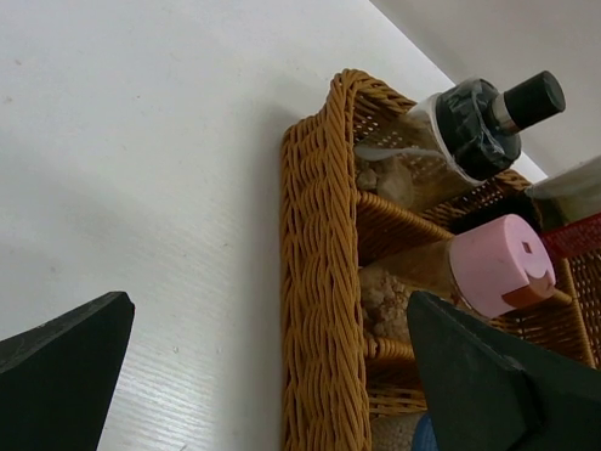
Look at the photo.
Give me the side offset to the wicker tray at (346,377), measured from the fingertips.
Roughly 1.3 inches right for the wicker tray.
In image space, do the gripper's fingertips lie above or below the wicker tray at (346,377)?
The gripper's fingertips appear above the wicker tray at (346,377) in the picture.
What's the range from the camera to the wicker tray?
8.3 inches, roughly.
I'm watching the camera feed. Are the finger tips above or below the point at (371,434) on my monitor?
The finger tips appear above the point at (371,434) in the image.
